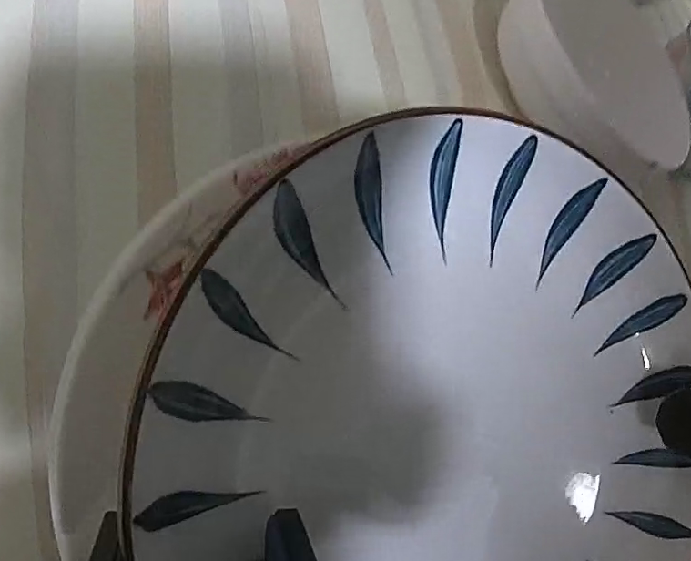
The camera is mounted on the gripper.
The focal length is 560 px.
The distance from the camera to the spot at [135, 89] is 193 millimeters.
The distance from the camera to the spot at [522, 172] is 145 millimeters.
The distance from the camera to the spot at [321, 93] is 230 millimeters.
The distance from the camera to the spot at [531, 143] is 141 millimeters.
